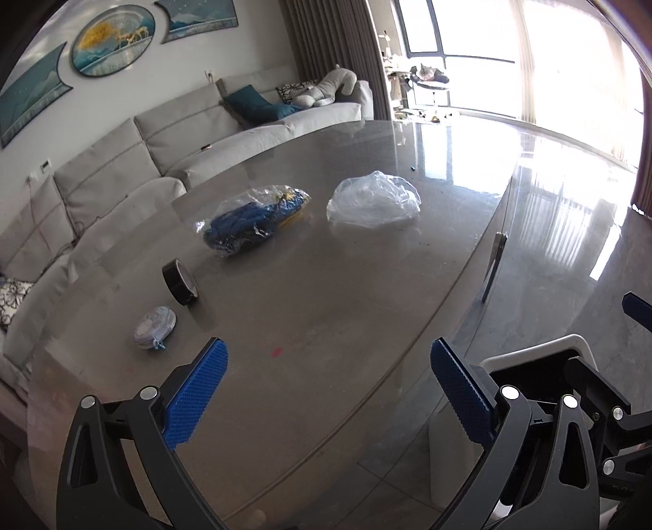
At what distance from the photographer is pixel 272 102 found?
1742 millimetres

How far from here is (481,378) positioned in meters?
0.072

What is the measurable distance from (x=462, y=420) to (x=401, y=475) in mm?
472

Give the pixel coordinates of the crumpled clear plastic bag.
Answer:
(373, 201)

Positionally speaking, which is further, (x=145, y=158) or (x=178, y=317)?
(x=145, y=158)

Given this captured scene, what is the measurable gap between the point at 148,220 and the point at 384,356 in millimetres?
640

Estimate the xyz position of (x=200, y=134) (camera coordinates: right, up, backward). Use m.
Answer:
(-0.912, 1.006, -1.444)

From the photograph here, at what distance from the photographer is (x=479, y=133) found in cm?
52.7

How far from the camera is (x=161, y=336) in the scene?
0.648 feet

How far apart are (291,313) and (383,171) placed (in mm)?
299

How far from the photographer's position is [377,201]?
0.240 metres

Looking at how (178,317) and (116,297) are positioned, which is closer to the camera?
(178,317)

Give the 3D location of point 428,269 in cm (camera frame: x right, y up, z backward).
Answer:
(8.9, 0.4, -20.8)

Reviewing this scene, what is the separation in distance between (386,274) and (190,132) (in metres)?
1.869

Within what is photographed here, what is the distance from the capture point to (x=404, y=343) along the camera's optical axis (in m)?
0.163

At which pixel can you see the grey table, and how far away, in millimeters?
[346,294], 207 millimeters

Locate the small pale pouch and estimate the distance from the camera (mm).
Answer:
(155, 326), 199 mm

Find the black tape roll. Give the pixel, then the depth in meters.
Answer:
(180, 281), 0.211 meters

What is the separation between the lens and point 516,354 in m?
0.237

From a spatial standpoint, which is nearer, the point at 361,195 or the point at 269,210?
the point at 361,195

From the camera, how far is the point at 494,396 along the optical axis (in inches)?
2.51
